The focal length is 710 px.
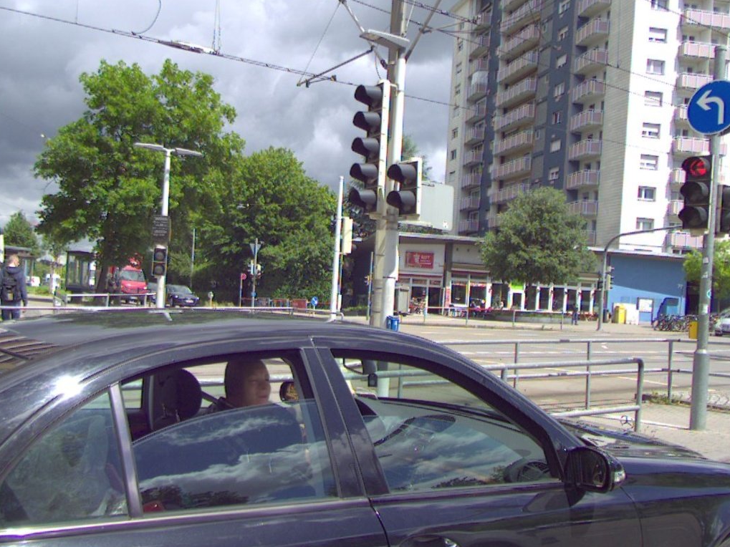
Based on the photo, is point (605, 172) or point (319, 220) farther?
point (605, 172)

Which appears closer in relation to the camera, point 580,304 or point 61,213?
point 61,213

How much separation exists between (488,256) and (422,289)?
240 inches

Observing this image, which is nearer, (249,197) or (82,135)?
(82,135)

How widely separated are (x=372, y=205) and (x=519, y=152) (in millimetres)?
75403

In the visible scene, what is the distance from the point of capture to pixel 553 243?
51208mm

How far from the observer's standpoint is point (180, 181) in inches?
1139

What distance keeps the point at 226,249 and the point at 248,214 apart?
3720 mm

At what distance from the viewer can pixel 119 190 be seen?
1071 inches

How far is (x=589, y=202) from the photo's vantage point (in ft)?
233

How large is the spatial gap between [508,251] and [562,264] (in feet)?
11.7

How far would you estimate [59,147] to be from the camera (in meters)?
28.2

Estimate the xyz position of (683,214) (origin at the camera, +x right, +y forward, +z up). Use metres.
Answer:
(3.54, 8.60, 0.63)

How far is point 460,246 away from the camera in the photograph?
60424 millimetres

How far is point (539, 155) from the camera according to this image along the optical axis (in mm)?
78013

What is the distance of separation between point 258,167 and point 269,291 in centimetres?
1133

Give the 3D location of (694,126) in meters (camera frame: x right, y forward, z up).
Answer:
(3.80, 8.96, 1.65)

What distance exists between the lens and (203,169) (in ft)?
100

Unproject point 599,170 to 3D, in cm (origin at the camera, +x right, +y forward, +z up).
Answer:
(2169, 7048, 927)

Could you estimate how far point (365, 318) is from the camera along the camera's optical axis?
2.32 metres

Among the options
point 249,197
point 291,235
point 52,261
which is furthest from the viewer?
point 249,197

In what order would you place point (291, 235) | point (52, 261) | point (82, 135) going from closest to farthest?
point (82, 135) → point (52, 261) → point (291, 235)

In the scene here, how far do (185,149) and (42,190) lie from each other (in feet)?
23.8
